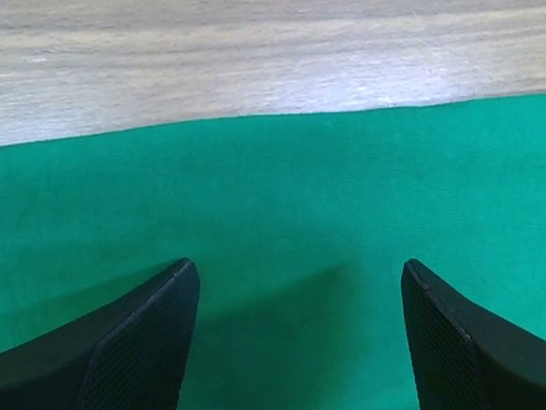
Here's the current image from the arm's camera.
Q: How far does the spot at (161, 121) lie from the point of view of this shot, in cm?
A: 15.4 cm
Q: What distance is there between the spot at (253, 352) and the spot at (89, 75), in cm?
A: 9.2 cm
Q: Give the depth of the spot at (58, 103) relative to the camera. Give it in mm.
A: 147 mm
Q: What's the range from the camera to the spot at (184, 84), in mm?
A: 155 mm
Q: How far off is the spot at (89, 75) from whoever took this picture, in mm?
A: 149 mm
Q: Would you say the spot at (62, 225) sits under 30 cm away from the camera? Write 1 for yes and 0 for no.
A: 1
